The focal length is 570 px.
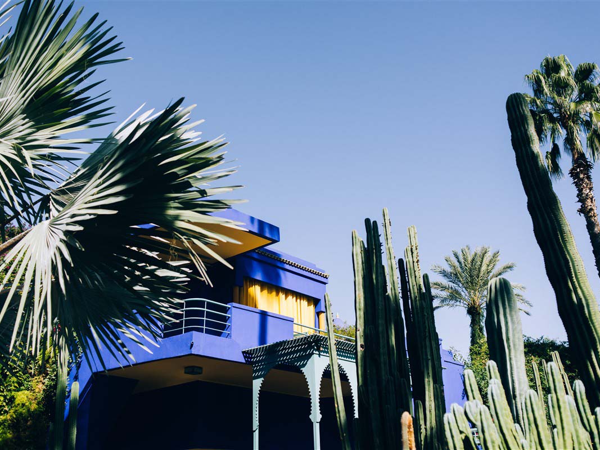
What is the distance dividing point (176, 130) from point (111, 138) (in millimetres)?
1191

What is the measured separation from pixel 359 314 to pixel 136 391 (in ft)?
33.3

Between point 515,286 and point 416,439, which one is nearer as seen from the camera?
point 416,439

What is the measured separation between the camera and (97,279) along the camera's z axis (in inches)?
265

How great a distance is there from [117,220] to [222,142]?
1.60 m

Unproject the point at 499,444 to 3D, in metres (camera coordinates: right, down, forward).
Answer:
(1.48, 1.62, 4.18)

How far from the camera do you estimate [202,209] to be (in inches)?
269

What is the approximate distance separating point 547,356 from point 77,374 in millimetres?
14934

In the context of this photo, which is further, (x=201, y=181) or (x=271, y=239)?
(x=271, y=239)

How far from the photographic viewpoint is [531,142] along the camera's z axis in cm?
597

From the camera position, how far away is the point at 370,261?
6.56 metres

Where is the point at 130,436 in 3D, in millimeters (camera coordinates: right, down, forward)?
(-4210, 5236, 14169)

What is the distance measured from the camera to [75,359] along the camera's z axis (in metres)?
12.0

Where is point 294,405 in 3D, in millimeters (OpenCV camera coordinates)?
(-145, 5209, 16380)

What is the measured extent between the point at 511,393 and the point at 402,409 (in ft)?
3.94

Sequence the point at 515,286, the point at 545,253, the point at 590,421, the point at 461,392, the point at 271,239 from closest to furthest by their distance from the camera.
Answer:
the point at 590,421 → the point at 545,253 → the point at 271,239 → the point at 461,392 → the point at 515,286

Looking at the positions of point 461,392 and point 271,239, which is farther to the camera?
point 461,392

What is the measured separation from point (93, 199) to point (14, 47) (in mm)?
1951

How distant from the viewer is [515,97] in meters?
6.30

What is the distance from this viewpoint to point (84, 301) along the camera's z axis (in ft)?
23.0

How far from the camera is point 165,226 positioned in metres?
6.63

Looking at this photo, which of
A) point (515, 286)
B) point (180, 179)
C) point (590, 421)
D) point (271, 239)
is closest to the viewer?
point (590, 421)

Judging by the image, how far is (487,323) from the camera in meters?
5.29
